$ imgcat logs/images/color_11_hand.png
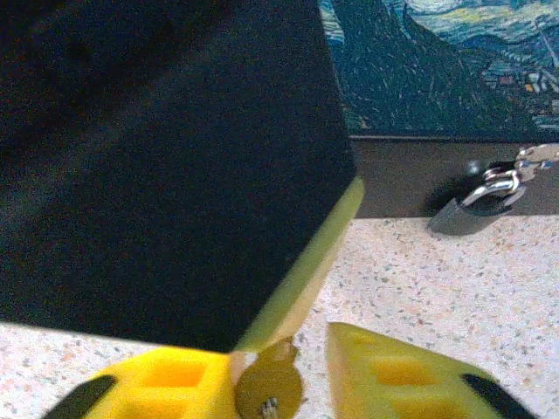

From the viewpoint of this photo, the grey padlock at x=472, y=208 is seven inches away.
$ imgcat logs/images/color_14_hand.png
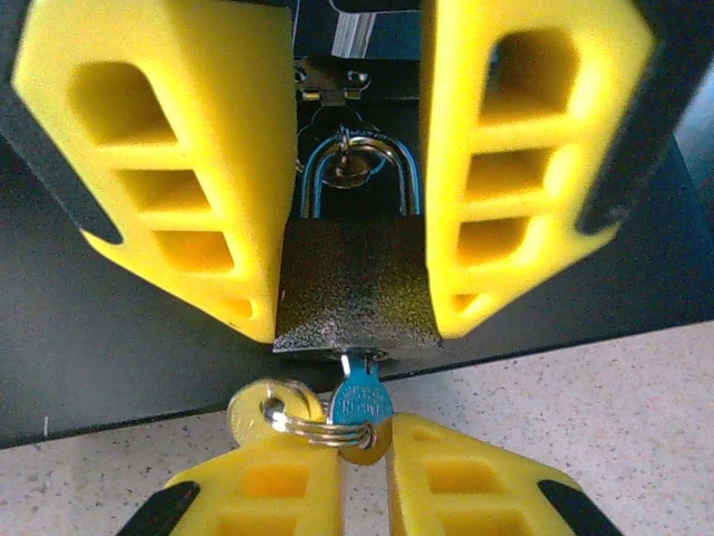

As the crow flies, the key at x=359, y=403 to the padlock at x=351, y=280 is one inch.
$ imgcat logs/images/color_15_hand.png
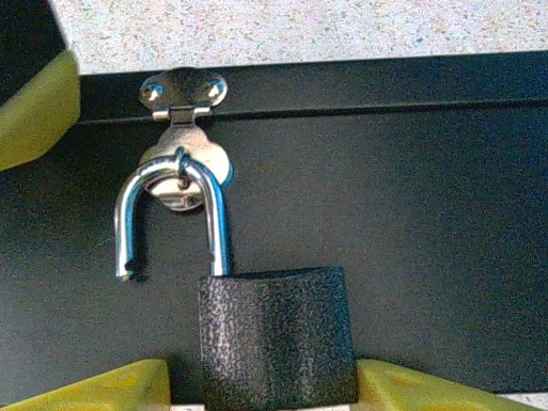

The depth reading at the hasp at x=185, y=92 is four inches.
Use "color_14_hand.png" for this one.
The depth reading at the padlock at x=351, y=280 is three inches.
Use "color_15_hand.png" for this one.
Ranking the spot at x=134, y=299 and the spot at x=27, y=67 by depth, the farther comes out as the spot at x=134, y=299.
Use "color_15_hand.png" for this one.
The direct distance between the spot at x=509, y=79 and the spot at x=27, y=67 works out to five inches.
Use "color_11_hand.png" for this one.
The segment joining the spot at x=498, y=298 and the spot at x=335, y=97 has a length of eight inches.
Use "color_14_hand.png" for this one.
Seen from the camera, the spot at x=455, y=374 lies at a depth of thirteen inches.
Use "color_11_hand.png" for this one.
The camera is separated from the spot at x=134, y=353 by seven inches.
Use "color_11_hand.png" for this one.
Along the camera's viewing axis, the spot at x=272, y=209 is two inches out.
